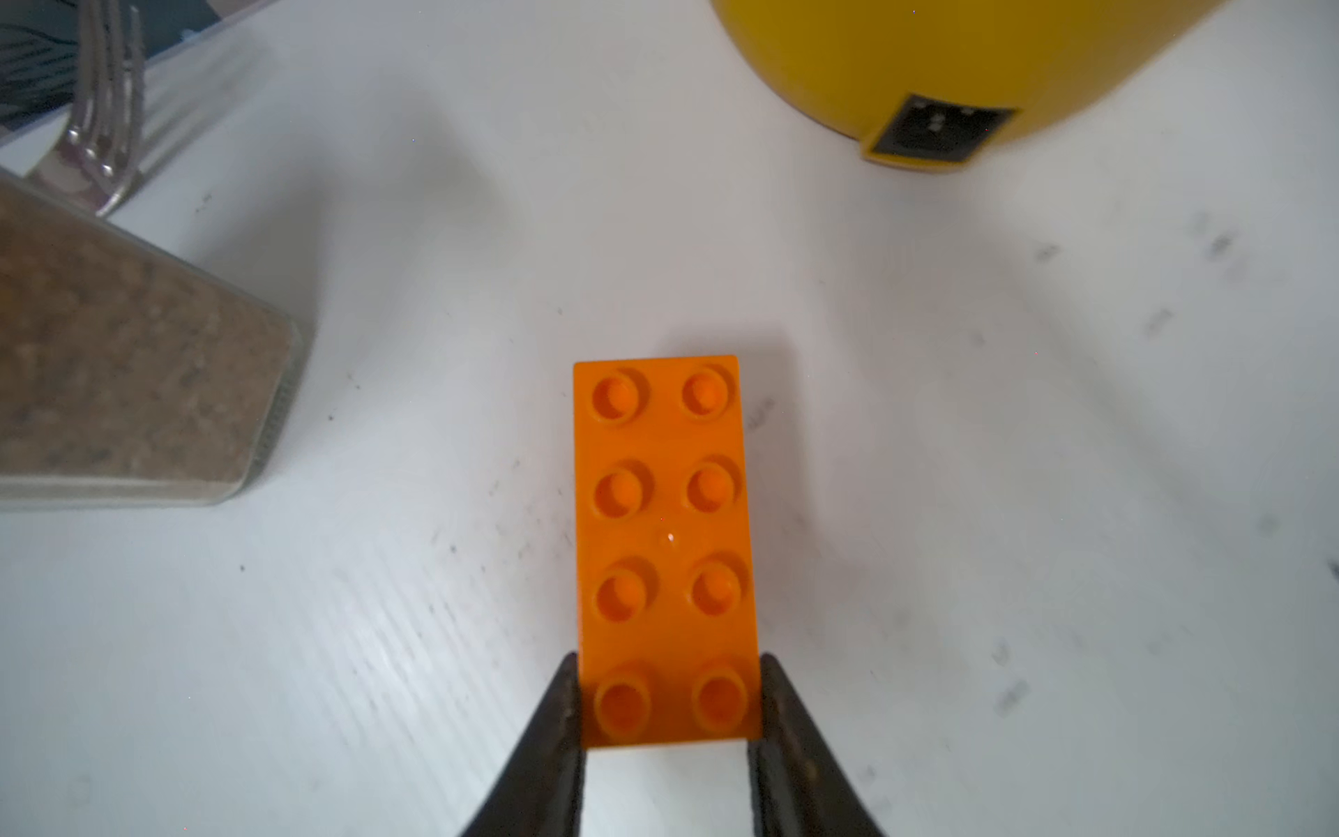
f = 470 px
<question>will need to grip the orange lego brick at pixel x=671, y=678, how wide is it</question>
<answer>3.1 centimeters</answer>
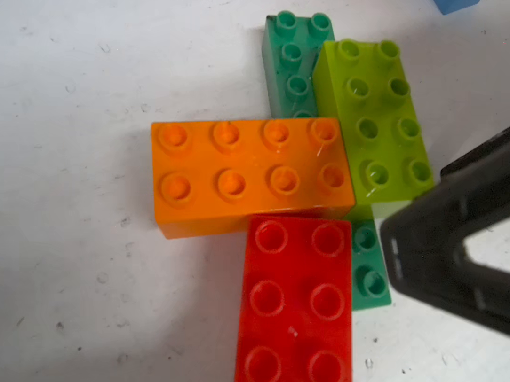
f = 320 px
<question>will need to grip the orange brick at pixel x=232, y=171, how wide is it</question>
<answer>3.0 centimeters</answer>
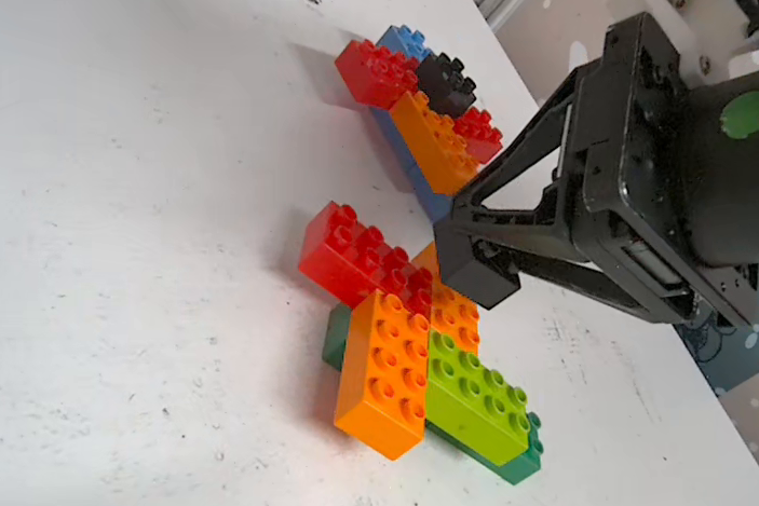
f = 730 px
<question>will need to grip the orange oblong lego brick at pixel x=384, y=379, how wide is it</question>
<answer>3.6 centimeters</answer>
